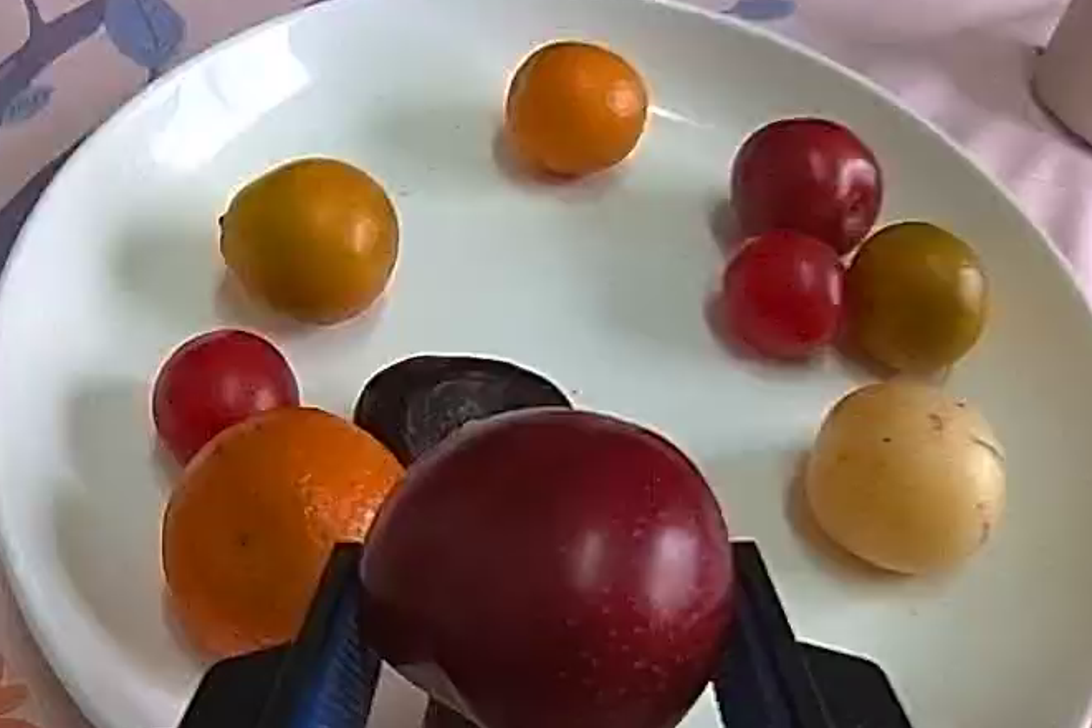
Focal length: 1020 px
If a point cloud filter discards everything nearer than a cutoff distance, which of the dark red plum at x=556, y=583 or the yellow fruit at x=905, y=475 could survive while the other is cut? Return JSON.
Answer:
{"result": "the yellow fruit"}
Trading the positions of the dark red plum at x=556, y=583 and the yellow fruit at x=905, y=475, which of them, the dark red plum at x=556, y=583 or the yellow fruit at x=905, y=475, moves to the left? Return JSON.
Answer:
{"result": "the yellow fruit"}
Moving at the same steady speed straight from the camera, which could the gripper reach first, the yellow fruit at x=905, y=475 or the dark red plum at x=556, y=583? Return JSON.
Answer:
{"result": "the dark red plum"}
